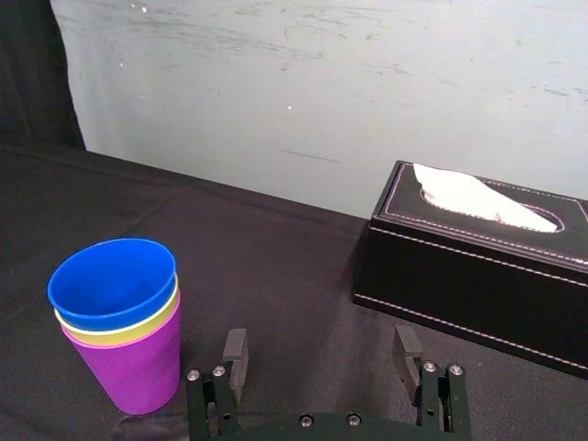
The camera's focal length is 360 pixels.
Estimate the distance from the camera to the surface at (303, 396). I need it in centimetres. Answer in a sentence. The distance from the camera to the surface at (303, 396) is 25.5 cm.
i need the depth for the surface at (173, 182)
I need it in centimetres. Answer in a sentence. The surface at (173, 182) is at a depth of 50.1 cm.
Need depth of the surface at (300, 308) from the camera. I need it in centimetres. Answer in a sentence. The distance from the camera to the surface at (300, 308) is 32.4 cm.
Along the viewing direction, how far away is the surface at (198, 52), in centimetres? Answer in a sentence. From the viewpoint of this photo, the surface at (198, 52) is 70.1 cm away.
Does the surface at (33, 261) lie farther from the camera than the surface at (178, 154)? Reply YES or NO. NO.
Could you tell me how far apart the surface at (300, 308) and the surface at (178, 154) really are, in centimetres? Answer in a sentence. From the surface at (300, 308) to the surface at (178, 154) it is 64.2 cm.
How far is the surface at (173, 182) from the surface at (198, 52), in centimetres? Answer in a sentence. The vector from the surface at (173, 182) to the surface at (198, 52) has a length of 34.3 cm.
